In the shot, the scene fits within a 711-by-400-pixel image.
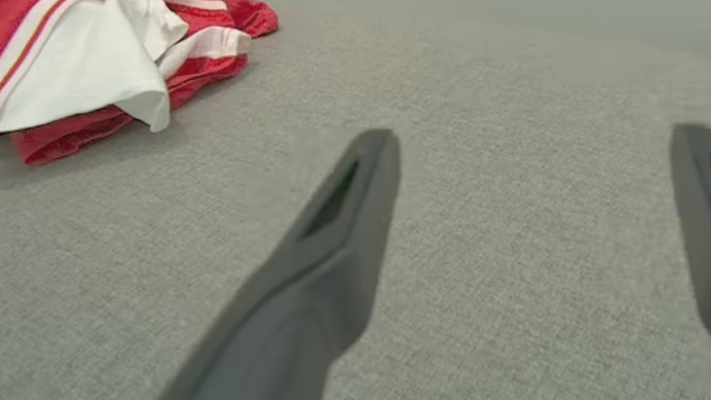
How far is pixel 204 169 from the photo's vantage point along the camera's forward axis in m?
0.39

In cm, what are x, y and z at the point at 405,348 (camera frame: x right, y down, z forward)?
(1.9, 5.2, 25.4)

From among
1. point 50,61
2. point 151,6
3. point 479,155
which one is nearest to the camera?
point 479,155

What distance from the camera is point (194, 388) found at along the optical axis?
2.86 inches

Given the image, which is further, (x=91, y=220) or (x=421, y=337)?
(x=91, y=220)

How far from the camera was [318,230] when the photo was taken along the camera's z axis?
92 mm

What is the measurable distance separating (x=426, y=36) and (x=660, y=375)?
0.32 metres

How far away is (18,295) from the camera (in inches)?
13.59

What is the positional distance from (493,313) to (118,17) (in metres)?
0.29

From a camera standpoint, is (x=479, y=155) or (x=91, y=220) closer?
(x=479, y=155)

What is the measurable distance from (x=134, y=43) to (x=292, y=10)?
0.653ft

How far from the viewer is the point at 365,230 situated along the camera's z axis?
0.304 feet

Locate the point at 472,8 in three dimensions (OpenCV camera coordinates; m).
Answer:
(0.148, -0.245, 0.852)

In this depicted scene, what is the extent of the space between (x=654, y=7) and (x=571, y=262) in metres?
0.55

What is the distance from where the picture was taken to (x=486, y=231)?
0.29 metres

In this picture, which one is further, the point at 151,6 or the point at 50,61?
the point at 151,6

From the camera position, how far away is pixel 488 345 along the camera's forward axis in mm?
244

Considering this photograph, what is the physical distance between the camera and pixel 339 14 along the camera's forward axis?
1.823 ft

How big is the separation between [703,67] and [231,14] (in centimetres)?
34.6

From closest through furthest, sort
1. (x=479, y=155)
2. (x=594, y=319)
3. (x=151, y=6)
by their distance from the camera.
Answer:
(x=594, y=319) → (x=479, y=155) → (x=151, y=6)

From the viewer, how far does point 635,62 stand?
0.39 metres

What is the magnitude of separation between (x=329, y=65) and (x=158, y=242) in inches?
6.83

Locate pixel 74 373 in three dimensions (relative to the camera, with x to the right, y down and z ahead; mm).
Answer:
(-103, 64, 297)
